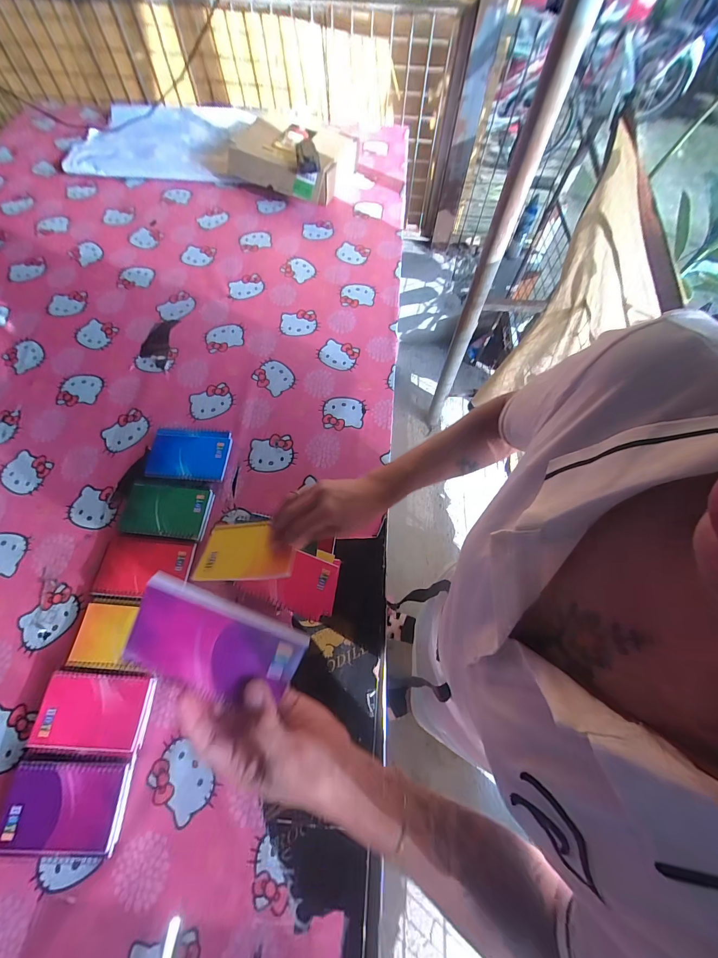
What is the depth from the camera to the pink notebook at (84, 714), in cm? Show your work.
Edge pixels: (37, 715), (150, 714)
Real size across the view ≈ 14.8 cm
Size in pixels = √((150 - 37)² + (715 - 714)²) = 113 px
Focal length ≈ 350 px
Distance = focal length × real size / size in pixels = 350 × 14.8 / 113 = 45.8 cm
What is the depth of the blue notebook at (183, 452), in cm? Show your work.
Edge pixels: (148, 452), (229, 458)
Real size across the view ≈ 14.2 cm
Size in pixels = √((229 - 148)² + (458 - 452)²) = 81 px
Distance = focal length × real size / size in pixels = 350 × 14.2 / 81 = 61.4 cm
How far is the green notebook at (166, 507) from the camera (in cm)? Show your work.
Edge pixels: (123, 505), (210, 515)
Real size across the view ≈ 14.2 cm
Size in pixels = √((210 - 123)² + (515 - 505)²) = 88 px
Distance = focal length × real size / size in pixels = 350 × 14.2 / 88 = 56.5 cm
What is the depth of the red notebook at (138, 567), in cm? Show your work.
Edge pixels: (101, 564), (188, 574)
Real size across the view ≈ 13.3 cm
Size in pixels = √((188 - 101)² + (574 - 564)²) = 88 px
Distance = focal length × real size / size in pixels = 350 × 13.3 / 88 = 52.9 cm
